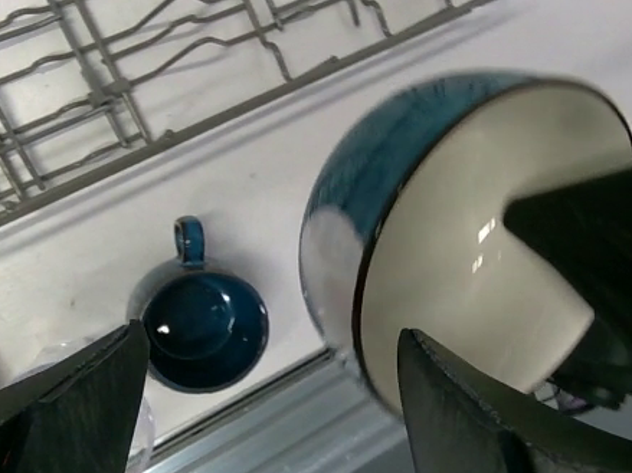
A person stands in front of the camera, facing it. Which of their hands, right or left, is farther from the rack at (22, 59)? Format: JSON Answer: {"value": "left"}
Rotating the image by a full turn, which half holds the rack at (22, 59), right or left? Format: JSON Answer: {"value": "left"}
